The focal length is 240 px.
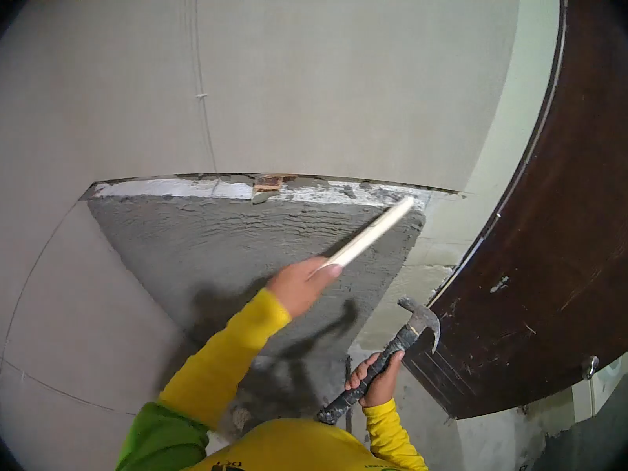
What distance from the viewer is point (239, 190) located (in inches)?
18.98

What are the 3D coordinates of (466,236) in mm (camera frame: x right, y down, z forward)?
(442, 1, 608)

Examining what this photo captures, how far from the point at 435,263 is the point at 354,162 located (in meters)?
0.466

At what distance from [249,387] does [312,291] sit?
1.342 metres

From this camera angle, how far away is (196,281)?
714 millimetres

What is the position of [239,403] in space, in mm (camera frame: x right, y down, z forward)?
(-449, 1009, 1155)

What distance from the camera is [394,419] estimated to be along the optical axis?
33.7 centimetres

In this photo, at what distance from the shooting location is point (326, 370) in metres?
1.343

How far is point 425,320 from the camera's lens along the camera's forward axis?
395 mm

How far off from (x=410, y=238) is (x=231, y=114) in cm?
45.3

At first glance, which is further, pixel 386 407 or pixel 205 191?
pixel 205 191

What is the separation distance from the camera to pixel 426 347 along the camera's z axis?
3.527 ft

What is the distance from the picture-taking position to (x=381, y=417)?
341mm

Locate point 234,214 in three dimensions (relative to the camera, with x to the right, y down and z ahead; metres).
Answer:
(-0.167, -0.044, 0.490)

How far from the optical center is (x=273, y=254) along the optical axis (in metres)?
0.579

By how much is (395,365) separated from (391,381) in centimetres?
3.6

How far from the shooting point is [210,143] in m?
0.418

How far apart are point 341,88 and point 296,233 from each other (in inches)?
12.07

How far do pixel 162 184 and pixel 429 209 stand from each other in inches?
25.33
